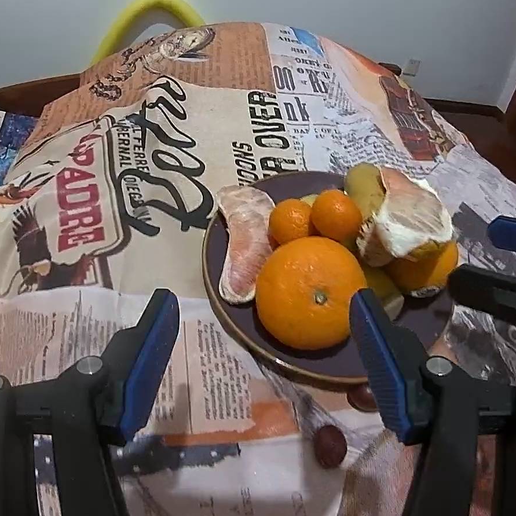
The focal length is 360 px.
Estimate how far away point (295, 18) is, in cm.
135.9
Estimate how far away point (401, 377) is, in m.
0.072
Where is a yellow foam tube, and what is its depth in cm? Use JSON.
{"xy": [157, 0], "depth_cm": 113.2}
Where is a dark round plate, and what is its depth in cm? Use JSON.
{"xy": [337, 363], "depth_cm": 20.4}
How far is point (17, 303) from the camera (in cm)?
20.4
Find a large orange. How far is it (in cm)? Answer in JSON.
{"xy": [308, 282], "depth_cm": 18.7}
